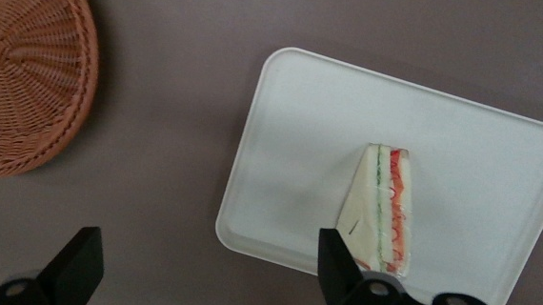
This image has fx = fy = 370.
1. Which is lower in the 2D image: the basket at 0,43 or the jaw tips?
the jaw tips
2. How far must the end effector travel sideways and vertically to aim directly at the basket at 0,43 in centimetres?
27.5 centimeters to the left and 8.9 centimeters up
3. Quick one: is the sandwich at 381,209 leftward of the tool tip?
no
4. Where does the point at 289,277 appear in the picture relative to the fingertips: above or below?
below
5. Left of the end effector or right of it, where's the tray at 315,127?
right
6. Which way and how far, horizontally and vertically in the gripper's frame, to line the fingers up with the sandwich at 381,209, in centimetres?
16.6 centimeters to the right and 8.9 centimeters down
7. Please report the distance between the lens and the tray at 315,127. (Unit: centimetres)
44.9 centimeters
